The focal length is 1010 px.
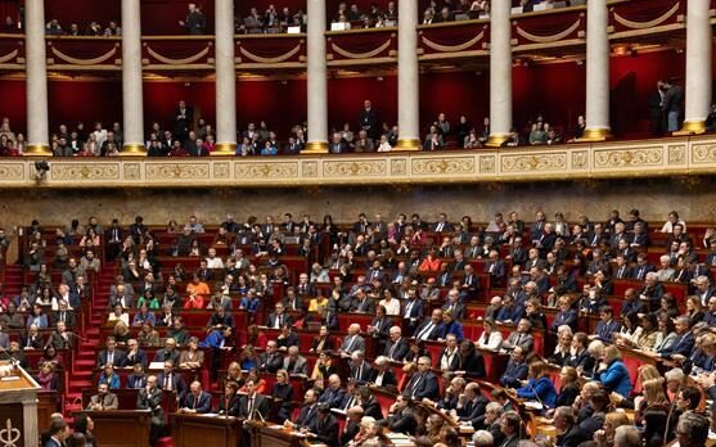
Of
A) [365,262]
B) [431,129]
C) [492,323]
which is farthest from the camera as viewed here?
[431,129]

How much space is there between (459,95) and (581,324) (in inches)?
563

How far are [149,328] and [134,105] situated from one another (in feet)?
35.5

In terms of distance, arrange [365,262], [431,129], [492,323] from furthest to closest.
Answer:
[431,129]
[365,262]
[492,323]

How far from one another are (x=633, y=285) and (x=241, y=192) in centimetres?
1292

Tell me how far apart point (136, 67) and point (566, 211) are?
12.0 meters

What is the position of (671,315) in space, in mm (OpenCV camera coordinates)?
(3999, 1173, 12922)

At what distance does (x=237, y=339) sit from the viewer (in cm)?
1831

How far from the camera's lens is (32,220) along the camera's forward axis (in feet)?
84.2

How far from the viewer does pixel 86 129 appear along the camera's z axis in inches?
1168

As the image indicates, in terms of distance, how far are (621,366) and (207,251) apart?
526 inches

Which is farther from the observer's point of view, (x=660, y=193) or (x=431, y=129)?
(x=431, y=129)

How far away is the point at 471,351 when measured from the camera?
13838 millimetres

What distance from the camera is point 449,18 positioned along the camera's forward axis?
25600 millimetres

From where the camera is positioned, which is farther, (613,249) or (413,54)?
(413,54)

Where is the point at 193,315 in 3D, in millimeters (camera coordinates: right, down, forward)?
(-3116, 1740, 19019)

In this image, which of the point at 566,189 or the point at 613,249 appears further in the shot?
the point at 566,189

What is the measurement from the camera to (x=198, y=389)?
1541cm

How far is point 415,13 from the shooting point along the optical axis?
1013 inches

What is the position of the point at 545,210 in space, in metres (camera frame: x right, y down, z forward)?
(4.31, -0.31, 23.25)

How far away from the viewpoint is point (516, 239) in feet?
62.9

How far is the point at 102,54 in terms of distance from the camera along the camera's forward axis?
88.7ft

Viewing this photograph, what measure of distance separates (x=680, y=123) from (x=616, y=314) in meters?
8.47
